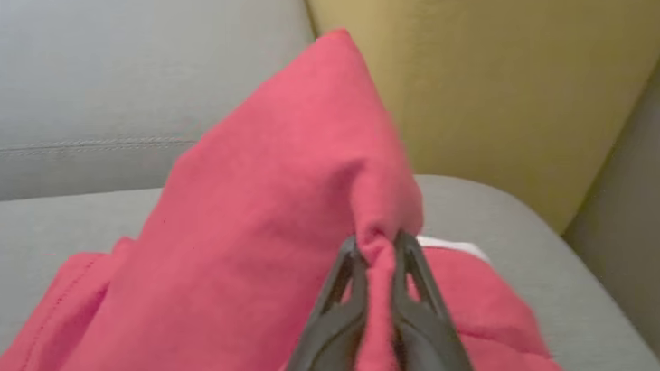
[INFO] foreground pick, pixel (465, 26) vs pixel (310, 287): Pixel (310, 287)
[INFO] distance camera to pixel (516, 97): 42.9 cm
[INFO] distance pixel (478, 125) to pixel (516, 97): 4.5 cm
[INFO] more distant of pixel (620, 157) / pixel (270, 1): Pixel (270, 1)
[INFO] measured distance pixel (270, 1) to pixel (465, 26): 44.1 cm
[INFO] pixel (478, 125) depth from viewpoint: 44.5 cm
